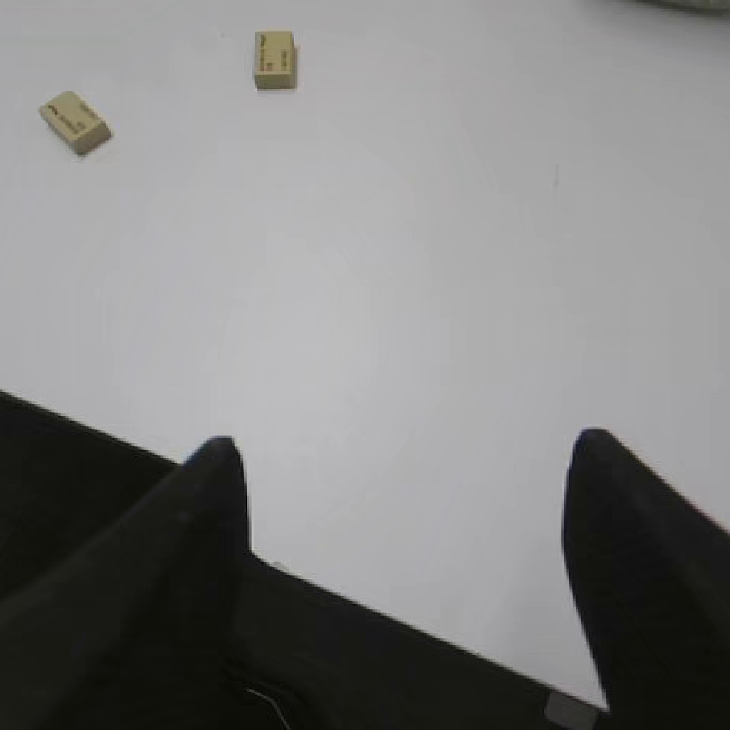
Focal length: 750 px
[request] Tell me whether the jaws would still fall short of the yellow eraser near <68, 114> once pushed 100 millimetres along their axis. (yes/no)
[reply] yes
[request] Shift the hand to face the yellow eraser near <68, 114>: how much over and up or down? Use millimeters. Spell it out.
[reply] one hundred seventy-four millimetres left, twelve millimetres up
